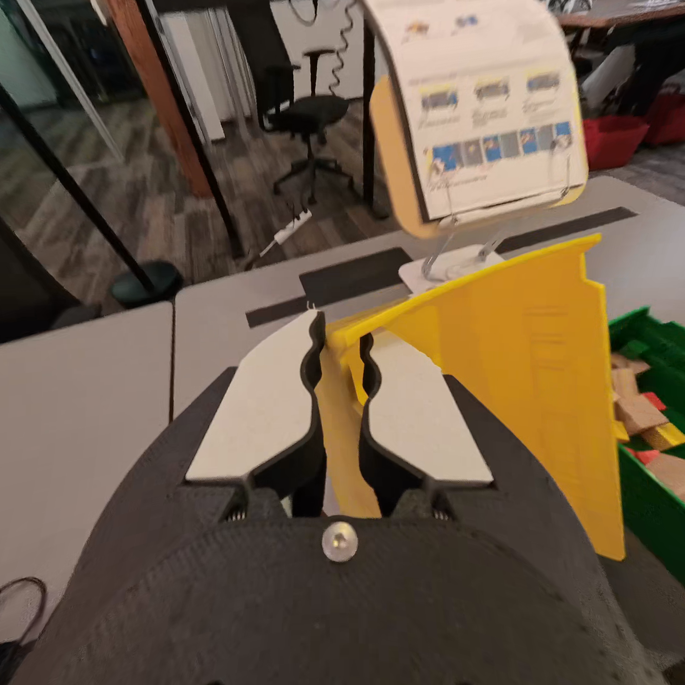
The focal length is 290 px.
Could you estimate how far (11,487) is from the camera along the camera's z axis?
41.0cm

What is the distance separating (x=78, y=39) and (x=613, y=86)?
19.654ft

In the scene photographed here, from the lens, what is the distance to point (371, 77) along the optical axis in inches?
64.46

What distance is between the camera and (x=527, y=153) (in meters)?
0.451

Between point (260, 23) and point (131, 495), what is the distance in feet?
8.878

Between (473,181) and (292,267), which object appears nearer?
(473,181)

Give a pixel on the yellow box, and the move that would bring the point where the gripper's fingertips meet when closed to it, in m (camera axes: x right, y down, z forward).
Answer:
(519, 370), offset (0.153, 0.035, 0.107)

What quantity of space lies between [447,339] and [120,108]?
6.516 meters

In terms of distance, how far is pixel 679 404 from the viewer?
394 mm

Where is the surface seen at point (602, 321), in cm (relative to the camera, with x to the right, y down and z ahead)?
(18.0, -1.5, 19.9)

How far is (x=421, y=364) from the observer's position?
0.096 m

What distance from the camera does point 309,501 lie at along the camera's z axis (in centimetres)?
35.6

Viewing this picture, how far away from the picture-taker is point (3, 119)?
14.299 ft

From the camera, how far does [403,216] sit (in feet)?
1.408

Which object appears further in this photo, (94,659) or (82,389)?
(82,389)

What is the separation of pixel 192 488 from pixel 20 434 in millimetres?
639

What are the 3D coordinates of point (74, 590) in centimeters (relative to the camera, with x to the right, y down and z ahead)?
(-4.4, 4.0, 4.7)

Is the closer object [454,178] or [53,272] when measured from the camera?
[454,178]
